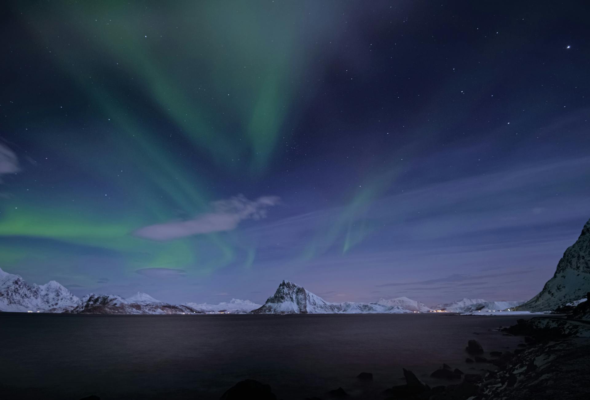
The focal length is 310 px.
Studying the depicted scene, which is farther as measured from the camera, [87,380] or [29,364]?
[29,364]

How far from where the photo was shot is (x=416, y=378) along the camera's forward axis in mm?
26750

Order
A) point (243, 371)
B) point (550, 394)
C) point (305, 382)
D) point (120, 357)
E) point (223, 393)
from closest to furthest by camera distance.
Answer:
point (550, 394)
point (223, 393)
point (305, 382)
point (243, 371)
point (120, 357)

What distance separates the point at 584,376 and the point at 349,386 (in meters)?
18.3

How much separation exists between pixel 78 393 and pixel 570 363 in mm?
40647

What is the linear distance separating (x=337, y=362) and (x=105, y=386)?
28.9m

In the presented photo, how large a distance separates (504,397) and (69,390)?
3638 centimetres

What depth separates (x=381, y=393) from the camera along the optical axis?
27281 mm

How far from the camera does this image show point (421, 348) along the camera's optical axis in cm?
6112

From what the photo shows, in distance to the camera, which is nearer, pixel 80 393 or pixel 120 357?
pixel 80 393

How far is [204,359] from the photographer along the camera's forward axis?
48.9m

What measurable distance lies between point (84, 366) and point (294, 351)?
33.0 meters

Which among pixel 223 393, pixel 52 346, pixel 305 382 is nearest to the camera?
pixel 223 393

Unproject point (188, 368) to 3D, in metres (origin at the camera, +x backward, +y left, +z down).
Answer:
(-41.47, 14.13, 22.26)

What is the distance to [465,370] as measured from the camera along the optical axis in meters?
35.7

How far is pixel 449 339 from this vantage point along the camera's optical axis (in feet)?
253

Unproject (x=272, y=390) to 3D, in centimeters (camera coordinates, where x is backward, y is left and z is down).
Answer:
(-2958, 216, 1797)

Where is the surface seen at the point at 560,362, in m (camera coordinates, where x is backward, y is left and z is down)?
(-23.61, -19.97, 12.26)

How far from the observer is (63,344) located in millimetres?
71062

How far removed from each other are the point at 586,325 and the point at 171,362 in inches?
2384

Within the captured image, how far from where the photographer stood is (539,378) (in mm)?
20094

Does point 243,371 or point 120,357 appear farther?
point 120,357

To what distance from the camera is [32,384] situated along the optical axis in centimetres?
3228
